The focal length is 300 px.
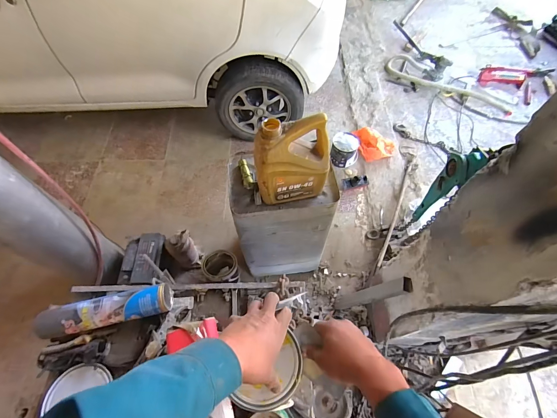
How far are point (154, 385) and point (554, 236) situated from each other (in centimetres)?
58.7

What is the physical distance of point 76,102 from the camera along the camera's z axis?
5.214 feet

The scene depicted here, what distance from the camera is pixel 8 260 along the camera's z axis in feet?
4.88

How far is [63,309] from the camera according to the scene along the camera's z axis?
2.101ft

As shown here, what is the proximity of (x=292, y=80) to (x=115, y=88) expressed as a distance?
97.0 cm

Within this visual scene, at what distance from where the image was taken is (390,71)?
2.26 m

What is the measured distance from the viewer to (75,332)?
653 mm

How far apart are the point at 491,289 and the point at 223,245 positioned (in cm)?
124.9

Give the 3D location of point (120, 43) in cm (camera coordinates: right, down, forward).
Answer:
(-78.6, -82.3, 147.0)

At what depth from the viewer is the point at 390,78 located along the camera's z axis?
2.23 m

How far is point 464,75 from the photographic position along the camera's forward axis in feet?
7.40

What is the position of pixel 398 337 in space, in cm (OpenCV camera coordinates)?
(41.9, 44.8, 103.1)

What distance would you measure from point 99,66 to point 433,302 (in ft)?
5.91

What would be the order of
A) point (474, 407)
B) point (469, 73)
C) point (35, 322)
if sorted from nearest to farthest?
point (35, 322)
point (474, 407)
point (469, 73)

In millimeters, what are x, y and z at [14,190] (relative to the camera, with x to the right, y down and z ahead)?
(-760, -53, 850)

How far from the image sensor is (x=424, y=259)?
33.60 inches

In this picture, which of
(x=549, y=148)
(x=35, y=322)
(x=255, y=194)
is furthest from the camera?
(x=255, y=194)

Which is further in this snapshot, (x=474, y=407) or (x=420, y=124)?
(x=420, y=124)

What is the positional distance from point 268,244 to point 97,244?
0.71m

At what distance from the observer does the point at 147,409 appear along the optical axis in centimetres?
28.6

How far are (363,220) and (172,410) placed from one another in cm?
143.5

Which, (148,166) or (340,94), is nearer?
(148,166)

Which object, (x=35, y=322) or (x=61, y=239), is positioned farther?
(x=61, y=239)
